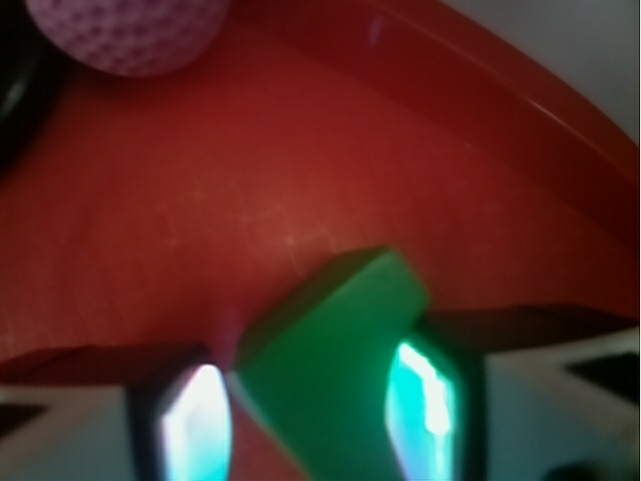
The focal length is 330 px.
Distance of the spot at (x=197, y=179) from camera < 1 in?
no
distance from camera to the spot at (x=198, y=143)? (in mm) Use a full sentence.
Seen from the camera, the spot at (x=198, y=143) lies at a depth of 75 mm.
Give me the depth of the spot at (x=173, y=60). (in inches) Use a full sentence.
The spot at (x=173, y=60) lies at roughly 2.4 in from the camera.
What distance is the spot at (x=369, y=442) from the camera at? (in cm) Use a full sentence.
The range from the camera to the spot at (x=369, y=442) is 6.6 cm.
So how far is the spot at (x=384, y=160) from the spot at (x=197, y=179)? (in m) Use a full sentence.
The vector from the spot at (x=384, y=160) to the spot at (x=197, y=179) has a length of 0.045 m.
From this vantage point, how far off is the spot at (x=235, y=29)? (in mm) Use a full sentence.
The spot at (x=235, y=29) has a depth from the camera of 79 mm.
